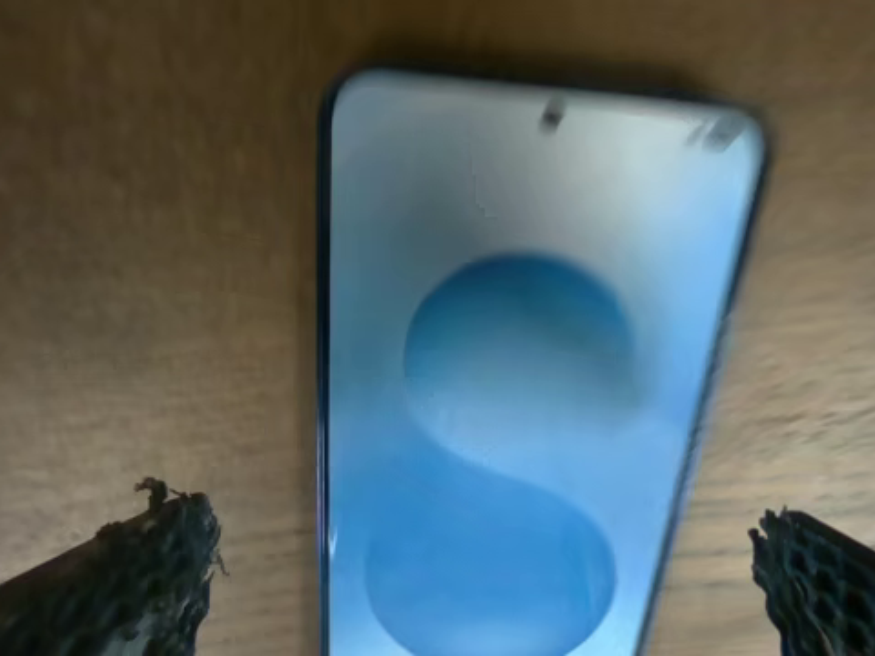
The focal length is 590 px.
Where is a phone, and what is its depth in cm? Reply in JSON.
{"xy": [536, 208], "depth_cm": 10.2}
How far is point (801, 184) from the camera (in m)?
0.112
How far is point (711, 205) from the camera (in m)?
0.103
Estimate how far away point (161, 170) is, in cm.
10.6
